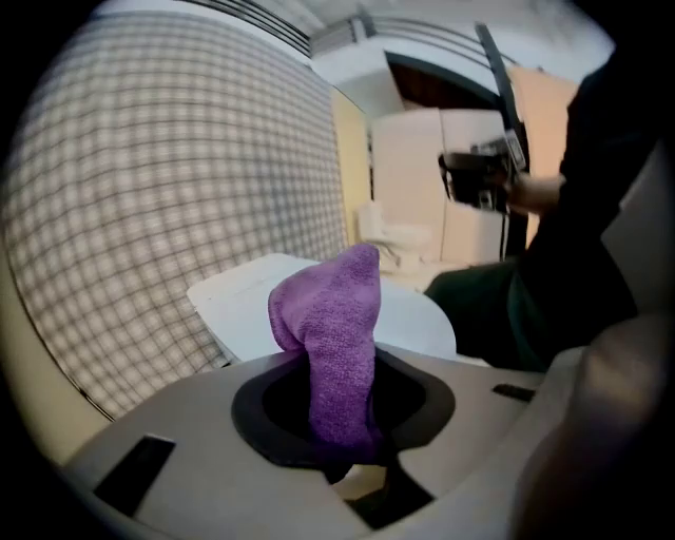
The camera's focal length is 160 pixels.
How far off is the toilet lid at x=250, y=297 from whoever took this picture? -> 0.365 meters
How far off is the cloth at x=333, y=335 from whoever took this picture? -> 0.083 meters
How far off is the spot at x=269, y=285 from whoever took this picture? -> 0.424 meters
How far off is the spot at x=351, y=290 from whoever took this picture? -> 0.093 meters
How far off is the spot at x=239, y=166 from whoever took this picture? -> 0.567 meters
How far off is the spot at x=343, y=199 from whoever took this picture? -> 1.378 meters
